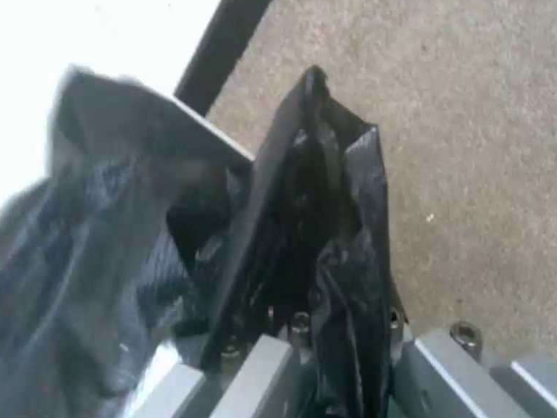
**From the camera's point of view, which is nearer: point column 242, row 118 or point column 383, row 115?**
point column 383, row 115

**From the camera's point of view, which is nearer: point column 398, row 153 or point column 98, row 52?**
point column 398, row 153

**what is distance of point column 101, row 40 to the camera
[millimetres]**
393

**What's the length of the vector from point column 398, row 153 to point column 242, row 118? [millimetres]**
204

